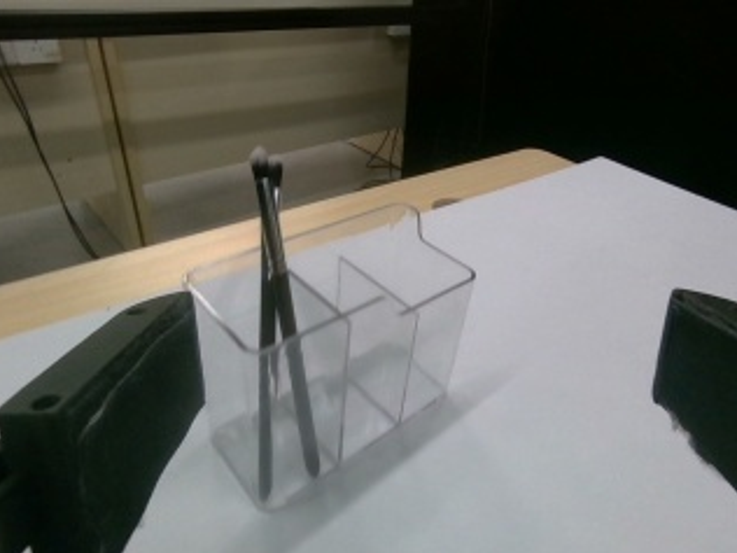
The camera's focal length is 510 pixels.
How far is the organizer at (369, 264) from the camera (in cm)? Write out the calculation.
Physical size ≈ 11.0 cm
Edges: (301, 233), (370, 441)
Size in the image = sqrt((370 - 301)^2 + (441 - 233)^2) = 219 px
Depth = focal length * physical size / size in the image = 510 * 11.0 / 219 = 25.6 cm
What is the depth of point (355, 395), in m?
0.23
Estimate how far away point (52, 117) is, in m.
1.17
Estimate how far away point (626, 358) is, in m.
0.34
